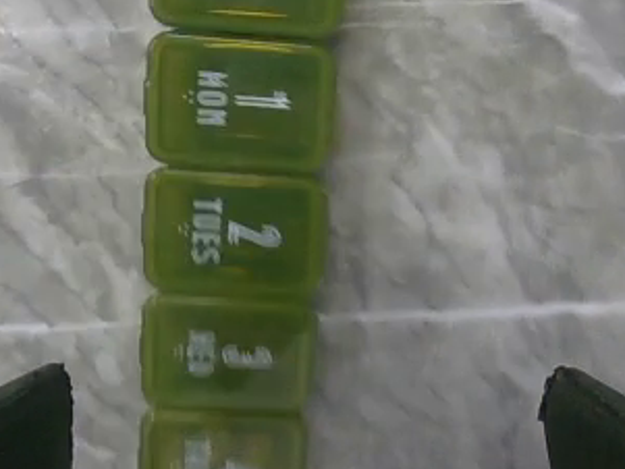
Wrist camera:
Question: Camera-to-spot at [308, 285] range?
Answer: Roughly 7.6 inches.

Question: Please report the distance between the lens and the spot at [194, 310].
Answer: Roughly 7.5 inches.

Question: If you stretched a string from the spot at [3, 167] straight to the spot at [194, 310], how long would it be?
Answer: Roughly 2.5 inches.

Question: Please report the distance between the lens and the spot at [194, 293].
Answer: Roughly 7.5 inches.

Question: Could you estimate how far the spot at [90, 177] is from the camera?
Answer: Roughly 8.2 inches.

Question: Would you say the spot at [3, 167] sits under 4 inches away from the camera? Yes or no?
Answer: No.

